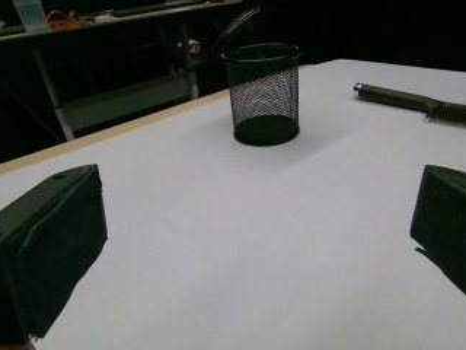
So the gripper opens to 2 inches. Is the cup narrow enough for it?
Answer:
No.
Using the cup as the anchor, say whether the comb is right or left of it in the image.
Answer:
Right.
